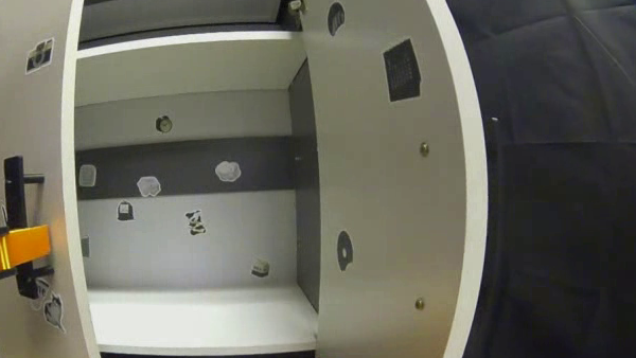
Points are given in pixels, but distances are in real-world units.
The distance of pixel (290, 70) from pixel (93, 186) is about 461mm.
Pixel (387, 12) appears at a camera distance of 199mm.
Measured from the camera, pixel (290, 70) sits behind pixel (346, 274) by 248mm.
